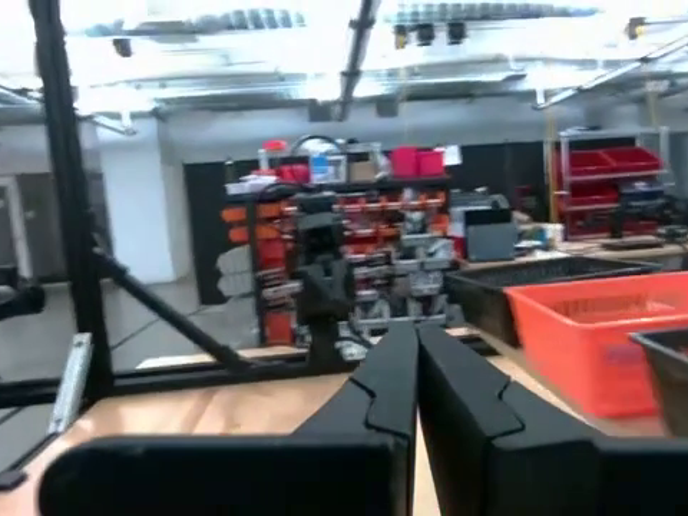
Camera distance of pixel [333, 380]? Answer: 72.2 cm.
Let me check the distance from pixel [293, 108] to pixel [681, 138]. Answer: 367.9 cm.
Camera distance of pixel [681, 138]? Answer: 419.8 cm.
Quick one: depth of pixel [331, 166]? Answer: 234.8 cm.
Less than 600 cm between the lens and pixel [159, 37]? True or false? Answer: True.
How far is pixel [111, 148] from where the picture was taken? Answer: 425.7 cm.
